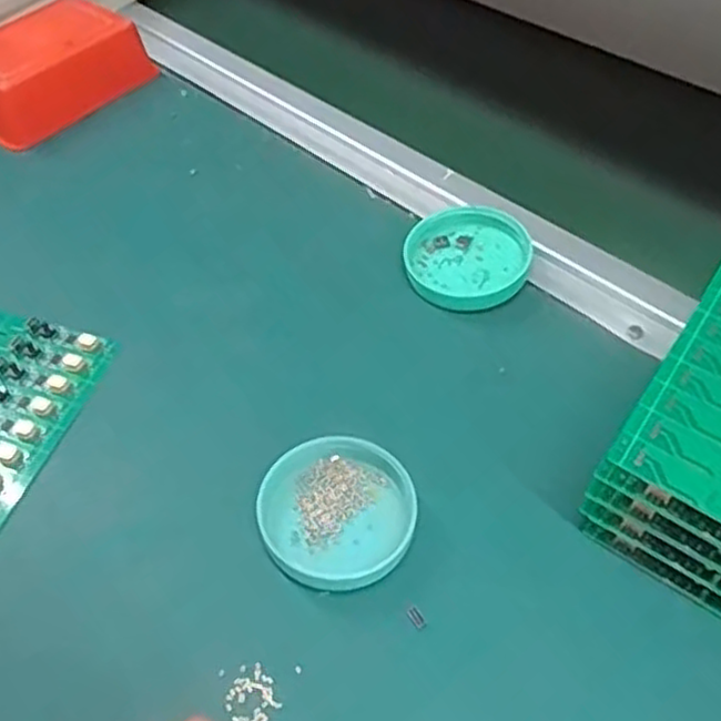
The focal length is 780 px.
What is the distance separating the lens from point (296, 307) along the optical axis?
420 mm

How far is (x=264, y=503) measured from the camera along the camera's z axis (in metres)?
0.33

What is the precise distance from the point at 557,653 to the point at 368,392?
0.457 feet

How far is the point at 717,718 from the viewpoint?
284 mm

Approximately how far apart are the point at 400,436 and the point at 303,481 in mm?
49

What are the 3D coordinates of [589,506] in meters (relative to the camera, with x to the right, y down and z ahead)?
(0.091, 0.058, 0.319)

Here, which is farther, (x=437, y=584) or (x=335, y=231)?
(x=335, y=231)

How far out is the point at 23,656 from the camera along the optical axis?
0.30 meters

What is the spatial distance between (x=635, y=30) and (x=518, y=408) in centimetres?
31.5

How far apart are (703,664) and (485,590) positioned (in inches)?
3.19

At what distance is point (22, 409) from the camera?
1.217 feet

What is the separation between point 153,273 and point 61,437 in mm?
112

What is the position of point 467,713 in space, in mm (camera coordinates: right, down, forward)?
(38, 126, 287)

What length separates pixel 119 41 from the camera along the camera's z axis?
538mm

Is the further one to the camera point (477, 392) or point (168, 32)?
point (168, 32)

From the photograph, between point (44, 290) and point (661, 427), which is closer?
point (661, 427)

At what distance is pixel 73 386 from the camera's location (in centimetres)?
38.1

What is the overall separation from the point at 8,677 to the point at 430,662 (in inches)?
6.19

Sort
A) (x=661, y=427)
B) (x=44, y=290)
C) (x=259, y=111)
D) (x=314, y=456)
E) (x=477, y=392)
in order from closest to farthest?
(x=661, y=427), (x=314, y=456), (x=477, y=392), (x=44, y=290), (x=259, y=111)

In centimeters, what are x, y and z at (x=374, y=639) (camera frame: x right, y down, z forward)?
(0.5, 10.6, 30.4)

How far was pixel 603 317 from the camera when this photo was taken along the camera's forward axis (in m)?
0.41

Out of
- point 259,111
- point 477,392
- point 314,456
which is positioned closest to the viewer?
point 314,456

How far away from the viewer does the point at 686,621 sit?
30.4 centimetres
